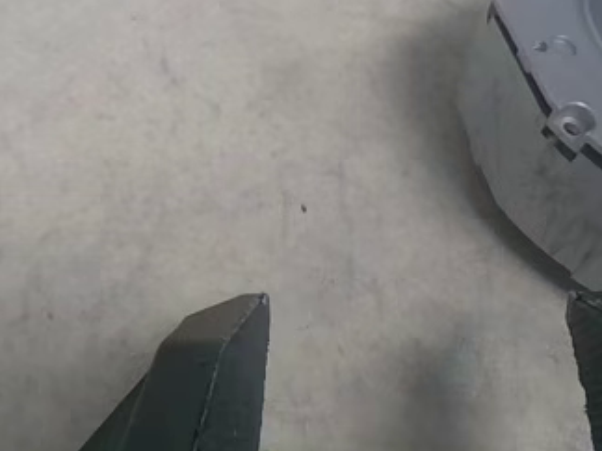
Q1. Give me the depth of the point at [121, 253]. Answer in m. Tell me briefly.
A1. The point at [121, 253] has a depth from the camera of 0.129 metres.

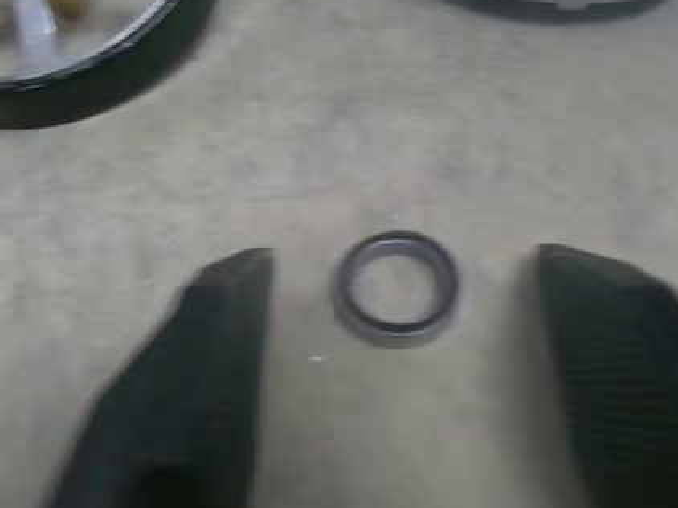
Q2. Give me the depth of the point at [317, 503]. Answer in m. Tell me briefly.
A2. The point at [317, 503] has a depth from the camera of 0.092 metres.

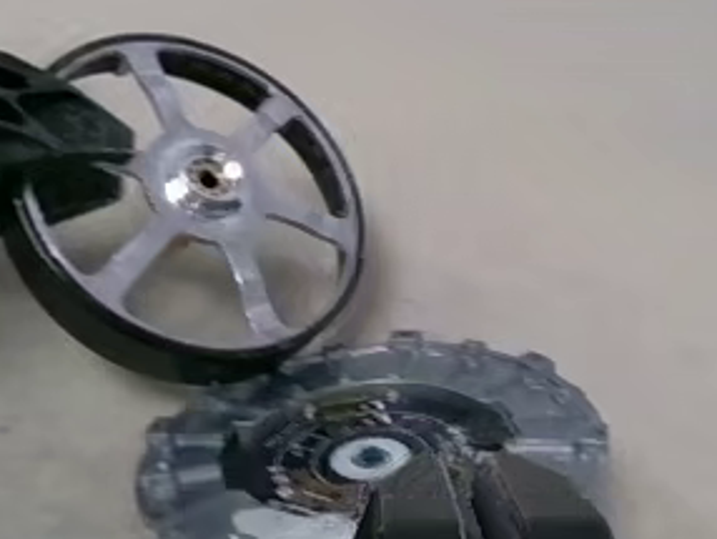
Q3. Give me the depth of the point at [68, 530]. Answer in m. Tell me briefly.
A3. The point at [68, 530] has a depth from the camera of 0.190 metres.

